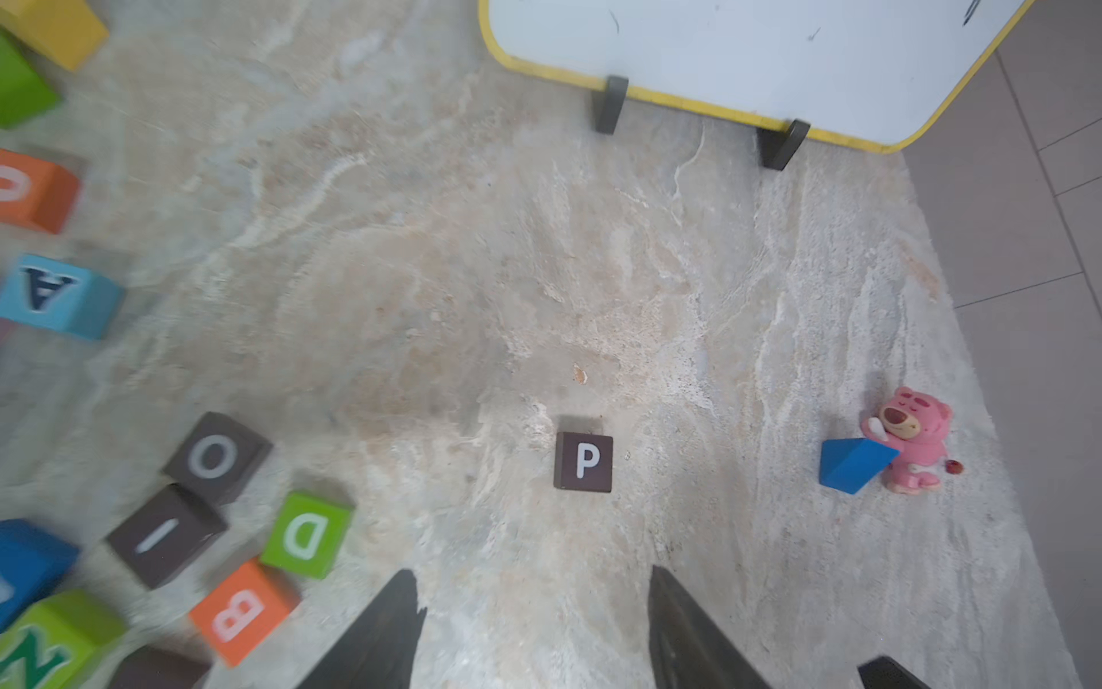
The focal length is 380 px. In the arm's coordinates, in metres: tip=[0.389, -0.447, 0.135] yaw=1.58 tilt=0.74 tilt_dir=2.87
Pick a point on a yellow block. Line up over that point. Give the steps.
Yellow block: at (78, 37)
Spot straight below the gripper: (482, 516)
Offset right in the picture ≈ -0.207 m
Offset up in the picture ≈ 0.221 m
Picture right, in the arm's axes = (cos(yaw), sin(yaw)) = (cos(1.58), sin(1.58)) = (-0.009, 1.000)
Picture up, in the arm's axes = (-sin(yaw), cos(yaw)) = (-1.000, -0.009)
Move = offset right × picture right + offset up × picture up = -0.207 × (-0.009, 1.000) + 0.221 × (-1.000, -0.009) = (-0.219, -0.209) m
New position = tip + move = (0.389, -0.447) + (-0.219, -0.209) = (0.170, -0.656) m
Length of the move = √((-0.219)² + (-0.209)²) = 0.303 m
Lined up already (within 0.02 m)? 0.303 ≥ 0.02, so no
